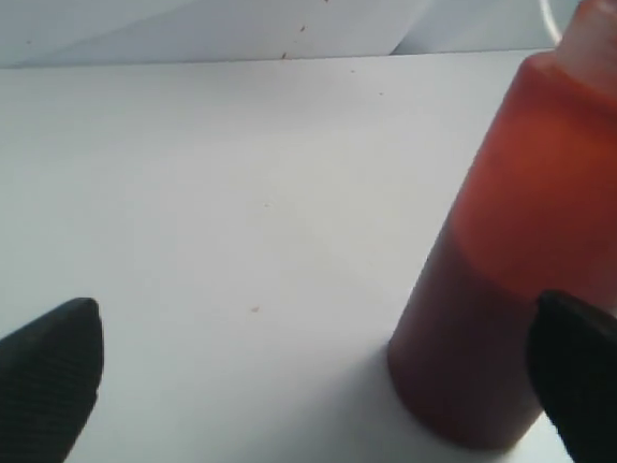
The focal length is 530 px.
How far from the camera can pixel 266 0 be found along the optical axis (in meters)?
0.49

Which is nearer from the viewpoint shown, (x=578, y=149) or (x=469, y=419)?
(x=578, y=149)

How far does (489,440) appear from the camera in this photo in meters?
0.23

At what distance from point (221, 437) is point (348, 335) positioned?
0.283 ft

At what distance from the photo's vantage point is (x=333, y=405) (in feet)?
0.79

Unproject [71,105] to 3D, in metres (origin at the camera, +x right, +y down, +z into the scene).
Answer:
(-0.176, -0.093, 0.393)

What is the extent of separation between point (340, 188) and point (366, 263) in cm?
7.9

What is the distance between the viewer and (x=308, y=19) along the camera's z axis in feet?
1.77

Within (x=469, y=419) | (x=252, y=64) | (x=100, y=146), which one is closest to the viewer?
(x=469, y=419)

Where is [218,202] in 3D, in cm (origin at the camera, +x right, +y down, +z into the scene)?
(-5.9, -1.9, 34.3)

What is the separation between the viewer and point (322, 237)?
33.6 centimetres

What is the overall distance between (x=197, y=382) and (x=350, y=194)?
0.19 m

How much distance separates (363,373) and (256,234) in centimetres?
11.0

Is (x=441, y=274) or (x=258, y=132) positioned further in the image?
(x=258, y=132)

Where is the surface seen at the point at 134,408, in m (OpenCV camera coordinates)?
(-0.070, 0.071, 0.219)

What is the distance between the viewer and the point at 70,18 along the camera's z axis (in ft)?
1.31

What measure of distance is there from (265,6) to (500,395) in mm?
417

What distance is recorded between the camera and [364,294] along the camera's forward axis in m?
0.30

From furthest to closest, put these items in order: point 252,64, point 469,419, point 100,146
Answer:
point 252,64 > point 100,146 > point 469,419

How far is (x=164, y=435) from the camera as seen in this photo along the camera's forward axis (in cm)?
21.3

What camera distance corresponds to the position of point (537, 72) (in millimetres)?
168

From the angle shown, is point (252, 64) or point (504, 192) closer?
point (504, 192)
